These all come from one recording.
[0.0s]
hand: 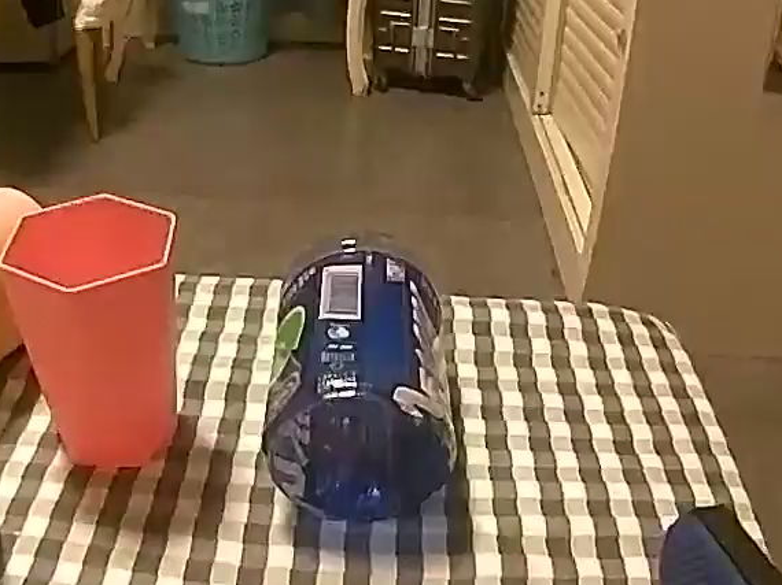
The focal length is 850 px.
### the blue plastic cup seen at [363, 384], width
Approx. 0.062 meters

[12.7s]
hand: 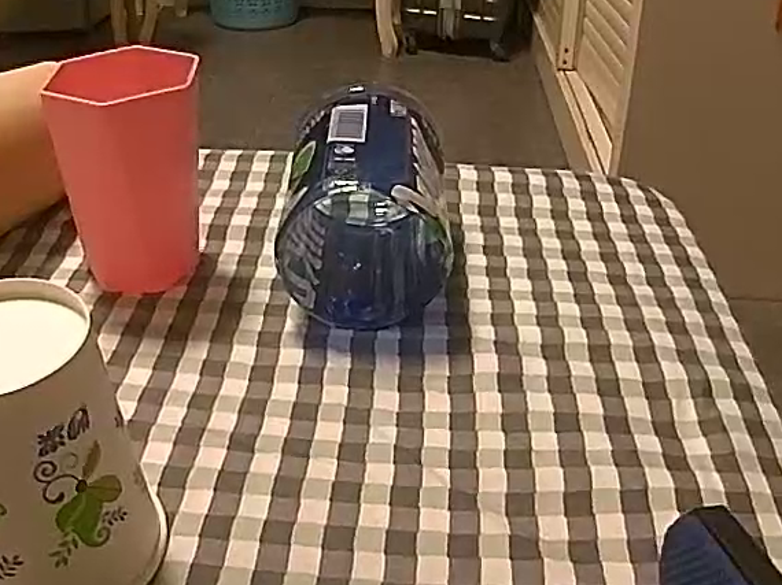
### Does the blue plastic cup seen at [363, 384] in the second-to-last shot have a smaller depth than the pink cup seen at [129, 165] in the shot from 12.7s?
Yes

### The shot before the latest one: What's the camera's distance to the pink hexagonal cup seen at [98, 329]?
Approx. 0.285 meters

